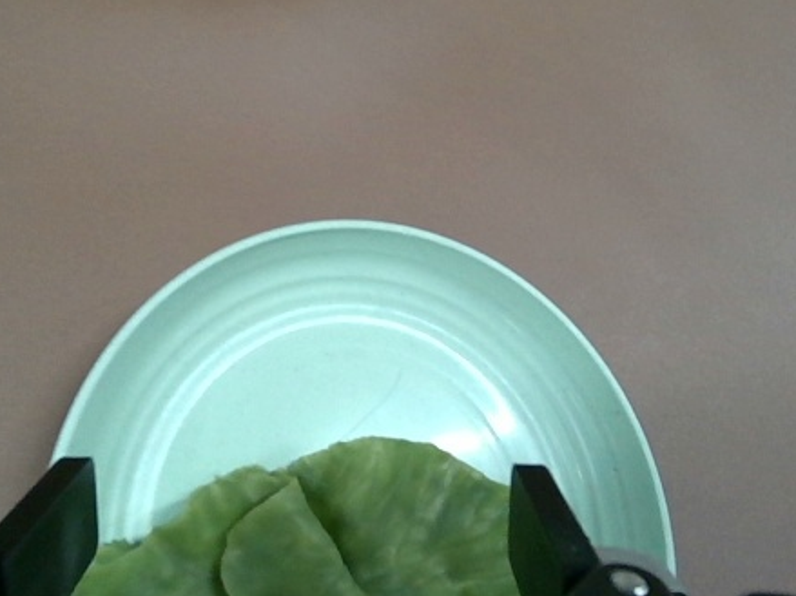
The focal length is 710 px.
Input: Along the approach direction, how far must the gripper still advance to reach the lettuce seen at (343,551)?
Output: 4.6 cm
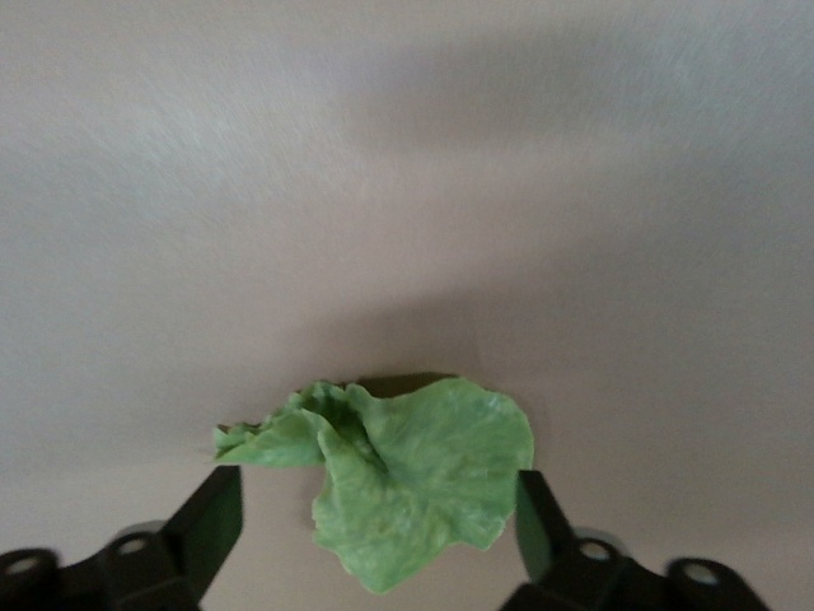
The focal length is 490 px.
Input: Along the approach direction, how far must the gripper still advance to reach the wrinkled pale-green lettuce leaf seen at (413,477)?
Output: 6.6 cm
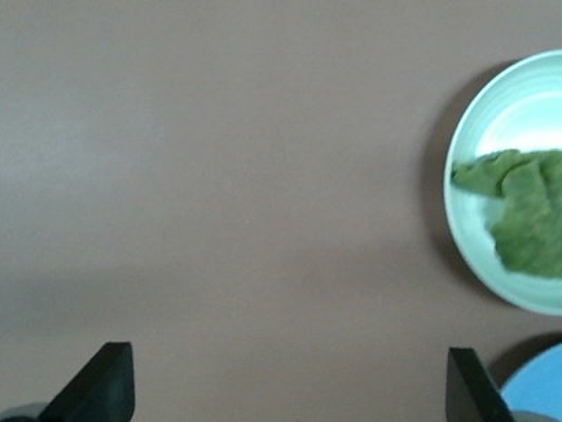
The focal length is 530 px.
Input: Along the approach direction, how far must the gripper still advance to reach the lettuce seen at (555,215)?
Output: 24.2 cm
